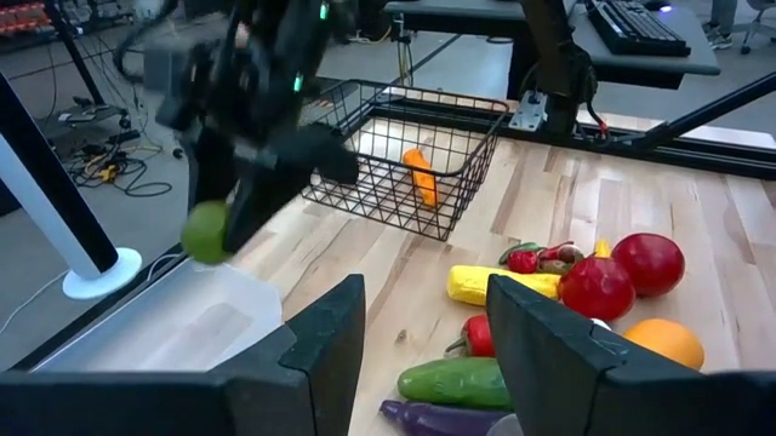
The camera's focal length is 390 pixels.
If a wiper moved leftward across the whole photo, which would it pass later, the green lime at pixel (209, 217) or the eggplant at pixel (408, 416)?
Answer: The green lime
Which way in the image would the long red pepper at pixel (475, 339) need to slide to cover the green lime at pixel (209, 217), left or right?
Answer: Left
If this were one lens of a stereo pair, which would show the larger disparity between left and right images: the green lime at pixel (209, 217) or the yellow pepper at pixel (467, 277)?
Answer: The green lime
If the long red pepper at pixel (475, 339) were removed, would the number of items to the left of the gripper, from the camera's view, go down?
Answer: No
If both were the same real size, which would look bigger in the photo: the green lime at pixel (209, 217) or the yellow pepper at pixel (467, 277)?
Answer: The green lime
